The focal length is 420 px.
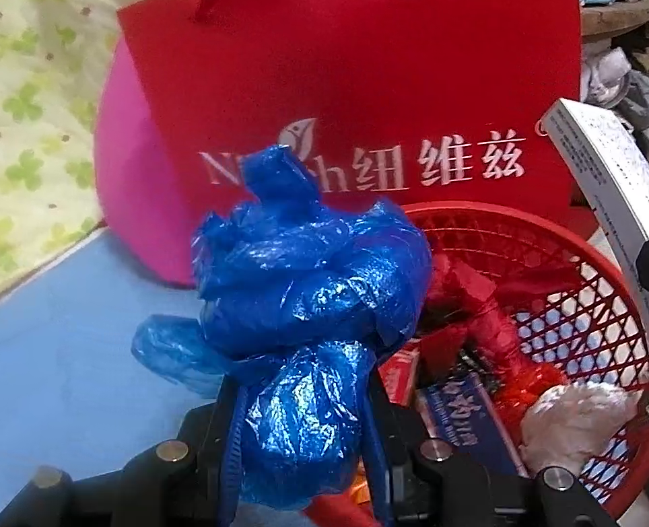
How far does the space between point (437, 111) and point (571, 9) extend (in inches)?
4.79

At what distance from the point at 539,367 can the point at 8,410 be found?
0.563 m

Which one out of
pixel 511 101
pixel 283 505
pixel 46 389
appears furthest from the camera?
pixel 46 389

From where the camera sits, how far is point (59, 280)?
1.981ft

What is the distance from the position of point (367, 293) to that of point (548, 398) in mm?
177

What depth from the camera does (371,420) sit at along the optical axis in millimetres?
91

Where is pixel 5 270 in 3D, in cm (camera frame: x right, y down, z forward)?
(-65.8, 1.2, 66.8)

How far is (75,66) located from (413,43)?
0.798 meters

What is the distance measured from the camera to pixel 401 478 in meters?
0.073

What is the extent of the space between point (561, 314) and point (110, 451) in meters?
0.401

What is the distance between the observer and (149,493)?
61mm

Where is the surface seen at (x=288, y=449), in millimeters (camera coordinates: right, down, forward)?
(-8, 44, 90)

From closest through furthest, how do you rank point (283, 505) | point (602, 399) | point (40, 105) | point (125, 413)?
point (283, 505)
point (602, 399)
point (125, 413)
point (40, 105)

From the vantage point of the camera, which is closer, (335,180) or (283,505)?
(283,505)

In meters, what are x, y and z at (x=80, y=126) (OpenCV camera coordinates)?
(-0.554, -0.319, 0.790)

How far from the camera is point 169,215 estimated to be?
44.7cm

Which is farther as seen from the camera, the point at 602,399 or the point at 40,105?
the point at 40,105

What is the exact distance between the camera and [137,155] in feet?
1.423

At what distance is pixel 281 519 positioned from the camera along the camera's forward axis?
0.261 meters

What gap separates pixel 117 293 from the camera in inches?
20.77

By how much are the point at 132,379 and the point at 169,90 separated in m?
0.291

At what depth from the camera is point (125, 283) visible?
54.3 centimetres

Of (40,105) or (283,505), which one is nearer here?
(283,505)
